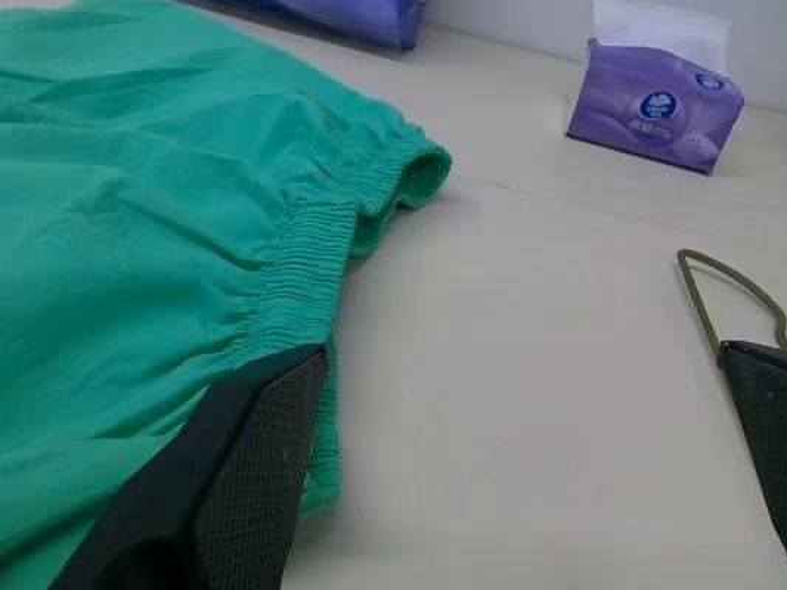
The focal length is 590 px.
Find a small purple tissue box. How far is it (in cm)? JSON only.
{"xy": [651, 103], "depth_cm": 46.1}
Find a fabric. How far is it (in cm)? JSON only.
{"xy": [195, 182], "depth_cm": 23.4}
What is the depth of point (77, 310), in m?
0.16
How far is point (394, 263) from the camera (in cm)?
25.4
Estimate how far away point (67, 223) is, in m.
0.18
